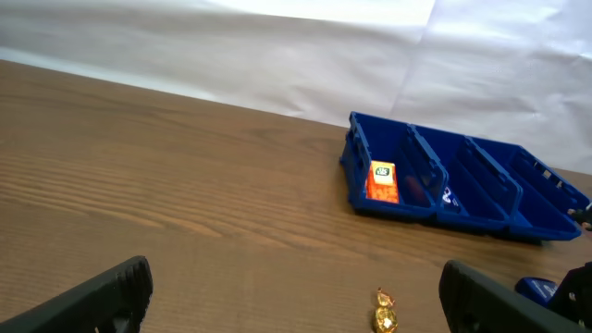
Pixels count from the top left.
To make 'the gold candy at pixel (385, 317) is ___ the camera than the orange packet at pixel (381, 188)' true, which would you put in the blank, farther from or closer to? closer to
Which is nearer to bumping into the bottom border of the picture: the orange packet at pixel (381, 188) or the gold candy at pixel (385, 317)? the gold candy
